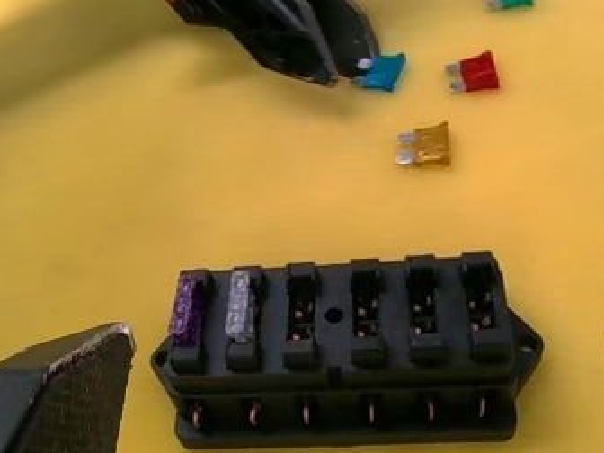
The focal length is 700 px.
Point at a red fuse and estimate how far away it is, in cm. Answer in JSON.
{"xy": [475, 72], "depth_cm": 25.6}
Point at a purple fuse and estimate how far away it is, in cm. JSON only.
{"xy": [191, 301], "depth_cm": 19.0}
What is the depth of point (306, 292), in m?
0.19
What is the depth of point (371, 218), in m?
0.23
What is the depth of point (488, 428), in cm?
17.9
